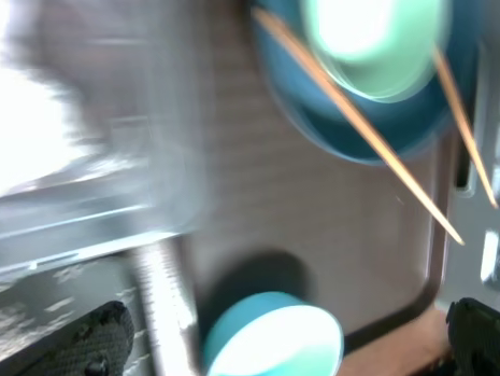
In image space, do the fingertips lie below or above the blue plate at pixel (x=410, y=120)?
Below.
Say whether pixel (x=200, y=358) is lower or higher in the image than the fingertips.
Lower.
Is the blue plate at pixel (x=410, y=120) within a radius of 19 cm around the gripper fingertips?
No.
